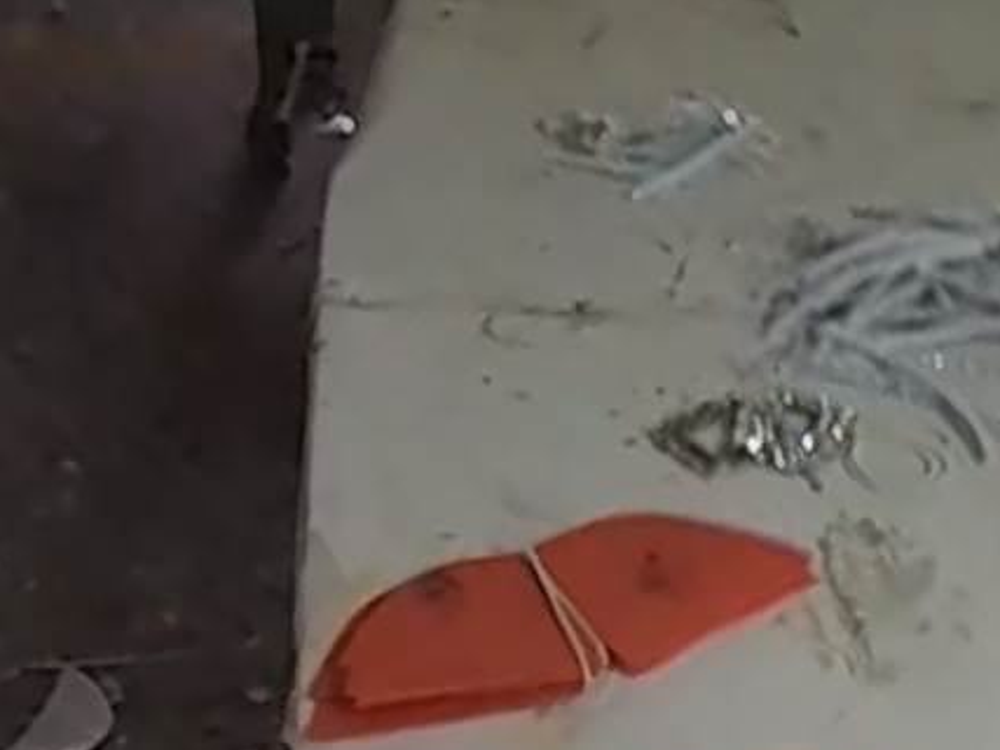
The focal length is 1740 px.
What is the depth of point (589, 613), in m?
0.65
